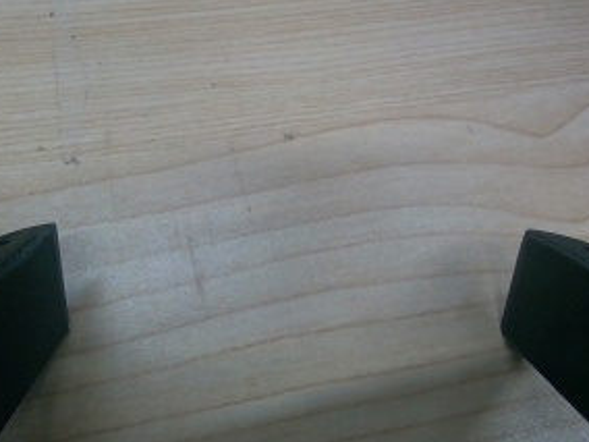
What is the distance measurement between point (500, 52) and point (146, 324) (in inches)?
4.89

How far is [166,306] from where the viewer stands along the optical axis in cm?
9.7

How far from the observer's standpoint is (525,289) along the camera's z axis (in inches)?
3.41

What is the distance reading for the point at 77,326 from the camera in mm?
93

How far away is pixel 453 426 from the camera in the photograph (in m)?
0.093

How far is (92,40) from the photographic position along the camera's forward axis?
0.128 metres

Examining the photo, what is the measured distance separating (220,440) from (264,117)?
0.260 ft

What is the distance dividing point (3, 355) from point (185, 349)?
3.8cm

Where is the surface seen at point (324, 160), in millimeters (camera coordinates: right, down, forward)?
(7, -15, 117)

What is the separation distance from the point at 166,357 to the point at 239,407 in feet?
0.060

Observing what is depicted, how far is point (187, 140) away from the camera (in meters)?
0.116

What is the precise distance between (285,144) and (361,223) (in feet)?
0.094

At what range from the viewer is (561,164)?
0.405ft

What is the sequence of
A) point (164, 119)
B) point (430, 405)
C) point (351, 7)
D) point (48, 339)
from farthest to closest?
1. point (351, 7)
2. point (164, 119)
3. point (430, 405)
4. point (48, 339)

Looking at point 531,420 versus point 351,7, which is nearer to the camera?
point 531,420

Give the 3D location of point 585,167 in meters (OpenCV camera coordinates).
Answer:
(0.074, -0.014, 0.124)

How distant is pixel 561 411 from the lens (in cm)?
9.7

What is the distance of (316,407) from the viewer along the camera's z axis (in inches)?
3.60

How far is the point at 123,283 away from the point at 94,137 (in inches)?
1.64

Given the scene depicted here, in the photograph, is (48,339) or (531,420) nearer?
(48,339)

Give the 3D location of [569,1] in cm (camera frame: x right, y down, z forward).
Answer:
(8.4, -6.8, 15.1)

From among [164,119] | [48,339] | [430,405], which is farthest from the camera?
[164,119]

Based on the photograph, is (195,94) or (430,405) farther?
(195,94)
